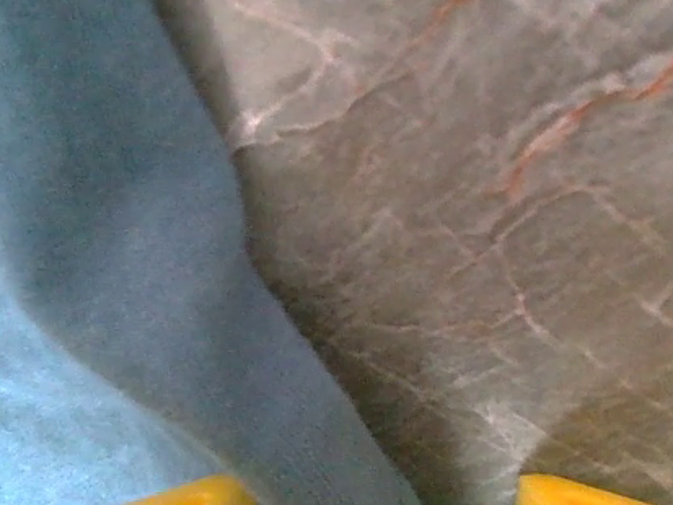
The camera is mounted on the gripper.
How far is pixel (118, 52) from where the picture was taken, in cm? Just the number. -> 6.4
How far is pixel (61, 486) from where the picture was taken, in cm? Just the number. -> 10.8
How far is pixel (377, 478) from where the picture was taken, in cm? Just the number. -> 8.3
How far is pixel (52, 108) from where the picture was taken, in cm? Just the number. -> 6.5
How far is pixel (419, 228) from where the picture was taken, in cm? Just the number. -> 7.0
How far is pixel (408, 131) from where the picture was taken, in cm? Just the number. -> 6.4
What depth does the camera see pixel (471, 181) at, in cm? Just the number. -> 6.5
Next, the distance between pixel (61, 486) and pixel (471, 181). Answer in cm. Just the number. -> 8.7
